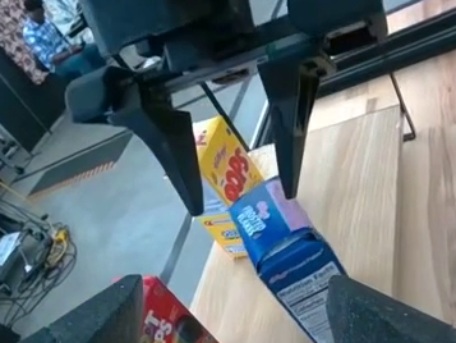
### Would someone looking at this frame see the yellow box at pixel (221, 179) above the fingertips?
Yes.

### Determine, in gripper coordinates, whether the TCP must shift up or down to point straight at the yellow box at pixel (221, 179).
It's down.

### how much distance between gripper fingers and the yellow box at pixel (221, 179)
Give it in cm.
Something like 26.7 centimeters.

